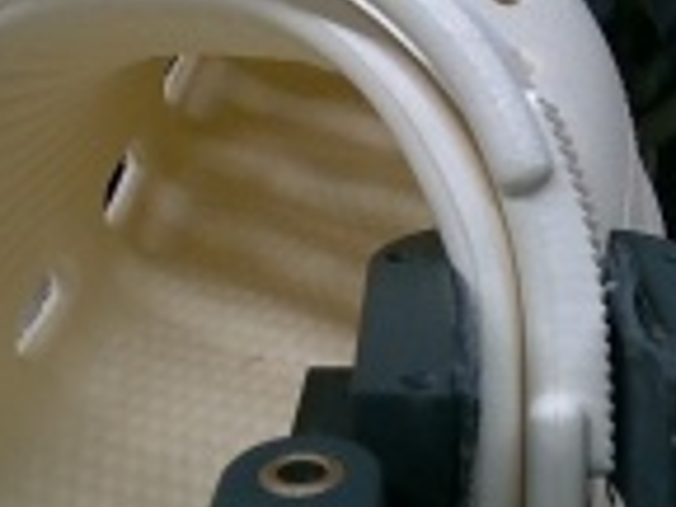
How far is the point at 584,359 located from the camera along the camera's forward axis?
90 millimetres

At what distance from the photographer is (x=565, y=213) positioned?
0.308 feet

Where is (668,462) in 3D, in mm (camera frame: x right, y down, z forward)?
(26, 16, 77)

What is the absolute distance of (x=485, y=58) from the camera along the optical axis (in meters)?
0.094

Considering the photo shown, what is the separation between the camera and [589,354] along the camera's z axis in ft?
0.297

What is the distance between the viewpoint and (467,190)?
0.097 m

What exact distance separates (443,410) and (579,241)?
0.026m

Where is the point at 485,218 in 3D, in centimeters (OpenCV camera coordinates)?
(1.4, -0.3, 9.6)

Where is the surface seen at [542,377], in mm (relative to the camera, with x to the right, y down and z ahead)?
(19, 11, 91)

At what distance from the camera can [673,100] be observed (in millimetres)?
250

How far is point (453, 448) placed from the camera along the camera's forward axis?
0.077 meters

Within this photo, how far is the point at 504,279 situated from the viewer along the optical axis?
0.094m

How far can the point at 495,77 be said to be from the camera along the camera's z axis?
93mm
